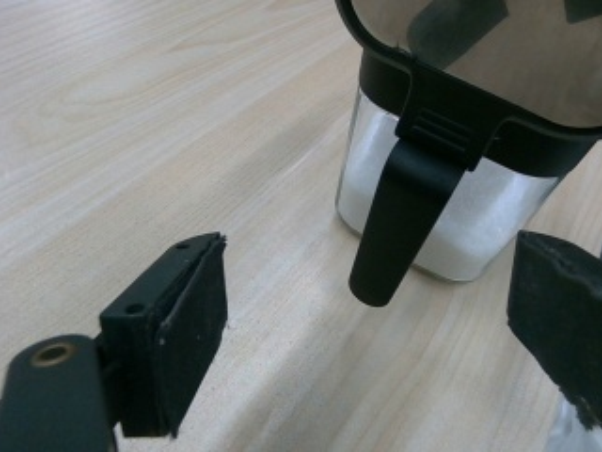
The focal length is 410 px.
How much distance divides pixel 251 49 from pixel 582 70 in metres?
0.223

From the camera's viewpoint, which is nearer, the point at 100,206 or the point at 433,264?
the point at 433,264

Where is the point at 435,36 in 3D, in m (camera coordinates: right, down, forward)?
(0.028, -0.040, 0.084)

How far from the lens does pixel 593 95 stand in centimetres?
7.2

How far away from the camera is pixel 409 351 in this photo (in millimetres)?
147

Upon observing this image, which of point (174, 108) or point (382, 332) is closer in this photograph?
point (382, 332)

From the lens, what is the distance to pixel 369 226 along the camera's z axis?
0.116 m

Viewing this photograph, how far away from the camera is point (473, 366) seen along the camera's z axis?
0.144 metres

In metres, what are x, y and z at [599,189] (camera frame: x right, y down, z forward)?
(0.162, -0.020, 0.207)

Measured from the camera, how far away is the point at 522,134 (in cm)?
10.1

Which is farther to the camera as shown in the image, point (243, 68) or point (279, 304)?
point (243, 68)

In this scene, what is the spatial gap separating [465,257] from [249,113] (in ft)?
0.446

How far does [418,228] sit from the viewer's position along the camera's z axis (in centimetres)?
10.6

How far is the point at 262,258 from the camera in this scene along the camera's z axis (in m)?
0.167

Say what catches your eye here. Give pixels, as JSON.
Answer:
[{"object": "jar", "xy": [446, 217]}]

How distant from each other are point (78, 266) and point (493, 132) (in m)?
0.149

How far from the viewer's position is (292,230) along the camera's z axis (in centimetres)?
17.7

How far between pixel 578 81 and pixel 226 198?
14.2 cm
